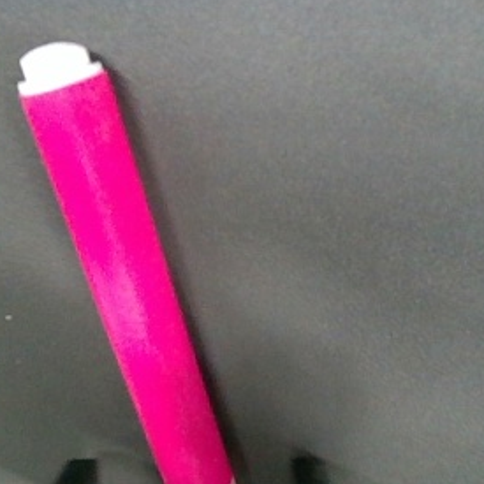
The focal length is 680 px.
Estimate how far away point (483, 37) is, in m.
0.112
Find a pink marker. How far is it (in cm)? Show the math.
Location: (136, 324)
Endpoints: (112, 343), (186, 316)
Size in pixels = sqrt((186 - 112)^2 + (343 - 316)^2) = 79 px
Physical size ≈ 1.6 cm
Distance = focal length * physical size / size in pixels = 680 * 1.6 / 79 = 13.8 cm
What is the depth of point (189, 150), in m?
0.127
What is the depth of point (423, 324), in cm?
13.5
